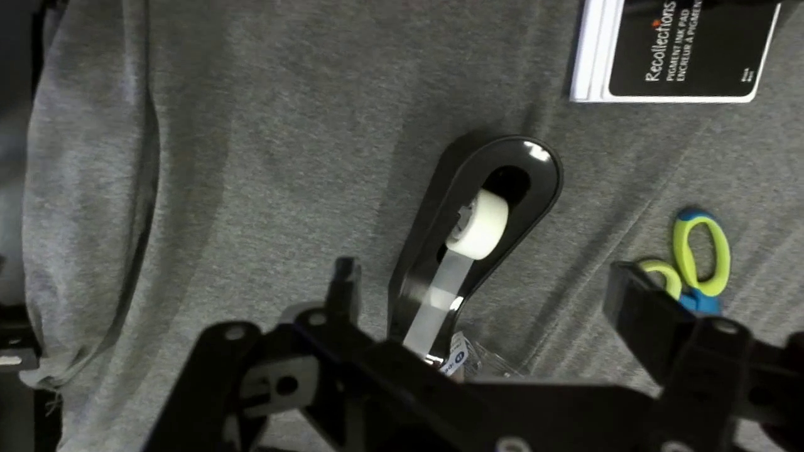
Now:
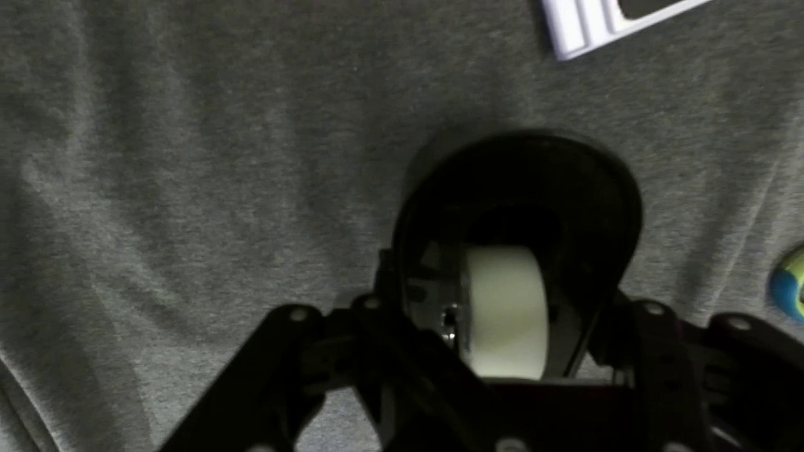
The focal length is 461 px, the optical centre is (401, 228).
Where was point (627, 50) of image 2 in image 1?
[601, 111]
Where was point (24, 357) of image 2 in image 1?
[173, 149]
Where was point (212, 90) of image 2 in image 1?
[382, 33]
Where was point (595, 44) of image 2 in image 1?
[591, 100]
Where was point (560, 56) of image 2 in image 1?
[571, 99]
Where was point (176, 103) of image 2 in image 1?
[357, 30]
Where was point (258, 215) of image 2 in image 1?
[368, 119]
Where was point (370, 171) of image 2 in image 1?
[446, 120]
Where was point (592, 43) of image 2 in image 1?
[589, 98]
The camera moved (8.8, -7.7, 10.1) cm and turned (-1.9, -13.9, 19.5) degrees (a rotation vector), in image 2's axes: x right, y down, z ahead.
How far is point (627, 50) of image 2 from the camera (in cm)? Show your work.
Match in image 1: (601, 111)
Lens distortion: small
With the camera's turn undone = (601, 111) rotated by (1.9, 13.9, -19.5) degrees = (689, -13)
Shift in y = -13 - 50 = -63 px
Pixels from centre = -13 - 228 = -241 px
Depth = (focal length * move down - pixels from centre * move ahead) / shift = (461 * (-7.7) - (-241) * 10.1) / (-63) = (-3549.7 - (-2434.1)) / (-63) = -1115.6 / (-63) = 17.7 cm
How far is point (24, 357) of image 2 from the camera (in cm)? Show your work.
Match in image 1: (173, 149)
Lens distortion: small
With the camera's turn undone = (173, 149) rotated by (1.9, 13.9, -19.5) degrees = (283, 197)
Shift in x = 283 - 24 = 259 px
Pixels from centre = 283 - 401 = -118 px
Depth = (focal length * move right - pixels from centre * move ahead) / shift = (461 * 8.8 - (-118) * 10.1) / 259 = (4056.8 - (-1191.8)) / 259 = 5248.6 / 259 = 20.3 cm
